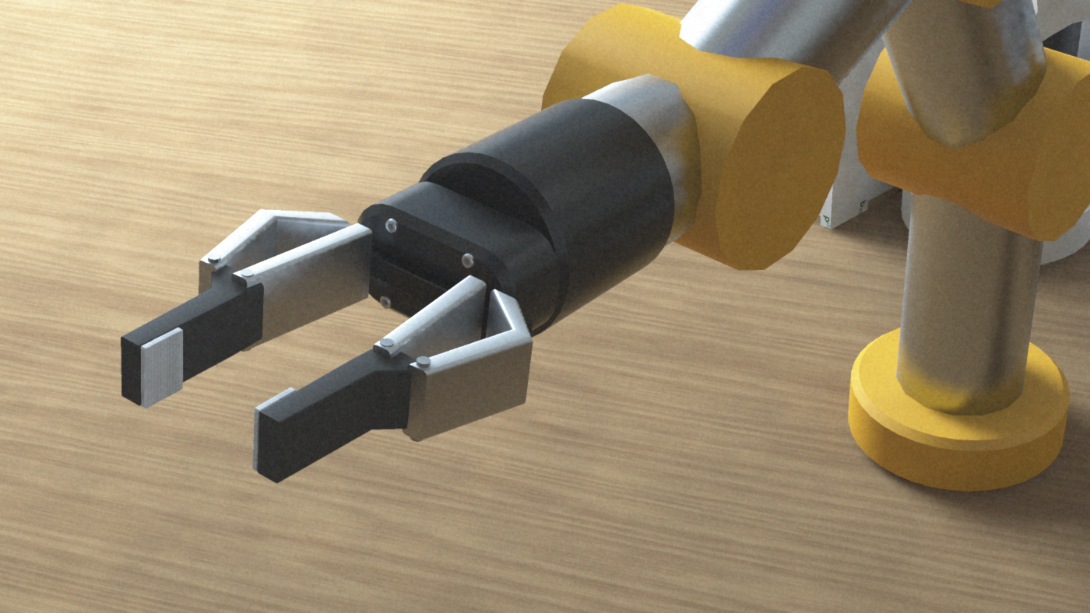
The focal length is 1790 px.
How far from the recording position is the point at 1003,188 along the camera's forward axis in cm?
83.6

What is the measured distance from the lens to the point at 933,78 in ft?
2.637

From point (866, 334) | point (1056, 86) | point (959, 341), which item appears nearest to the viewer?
point (1056, 86)

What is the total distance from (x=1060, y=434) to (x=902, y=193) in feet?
0.854

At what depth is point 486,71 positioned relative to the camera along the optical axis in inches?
53.85

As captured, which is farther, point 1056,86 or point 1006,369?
point 1006,369

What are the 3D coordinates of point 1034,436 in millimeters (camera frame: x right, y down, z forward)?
(255, 68, 930)

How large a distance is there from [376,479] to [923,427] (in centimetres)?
29.4

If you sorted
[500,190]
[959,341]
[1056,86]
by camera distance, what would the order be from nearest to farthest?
[500,190], [1056,86], [959,341]

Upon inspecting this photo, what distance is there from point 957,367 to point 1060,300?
193 millimetres

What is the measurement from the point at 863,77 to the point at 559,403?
29.0 cm

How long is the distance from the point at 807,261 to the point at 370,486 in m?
0.333

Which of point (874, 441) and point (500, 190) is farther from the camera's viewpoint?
point (874, 441)

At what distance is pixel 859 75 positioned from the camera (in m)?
1.111

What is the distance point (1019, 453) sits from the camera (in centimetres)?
93.0

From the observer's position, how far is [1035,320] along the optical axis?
42.11 inches

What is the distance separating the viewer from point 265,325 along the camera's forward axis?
1.980ft

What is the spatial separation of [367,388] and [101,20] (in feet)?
3.286

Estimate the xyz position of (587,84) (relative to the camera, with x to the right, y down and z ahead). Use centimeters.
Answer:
(1.8, -9.2, 74.0)

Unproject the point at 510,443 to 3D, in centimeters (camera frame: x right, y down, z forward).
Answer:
(-1.9, 7.6, 99.3)

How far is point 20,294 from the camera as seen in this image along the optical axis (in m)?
1.137

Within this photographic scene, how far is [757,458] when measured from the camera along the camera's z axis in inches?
38.34
